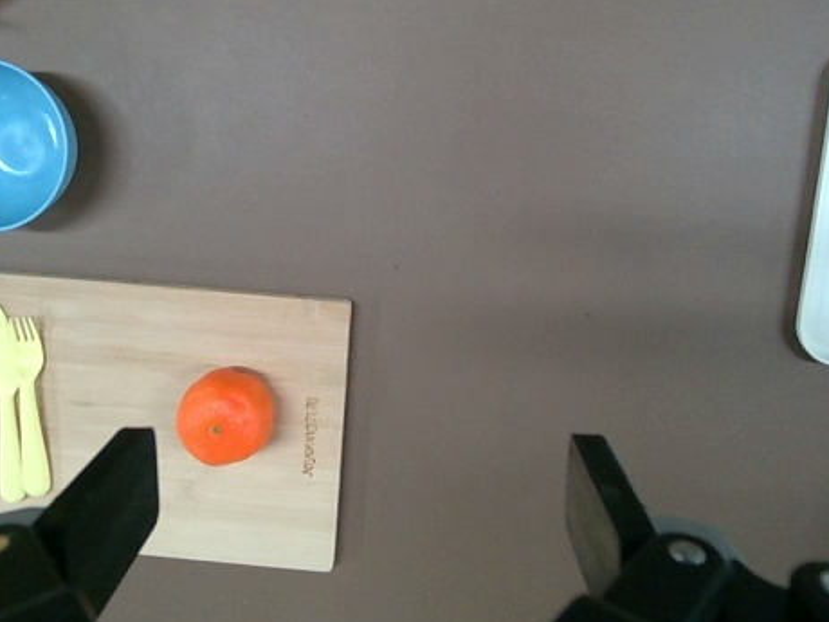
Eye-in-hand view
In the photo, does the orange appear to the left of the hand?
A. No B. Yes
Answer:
B
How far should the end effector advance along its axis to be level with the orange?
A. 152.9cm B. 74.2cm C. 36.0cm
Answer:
C
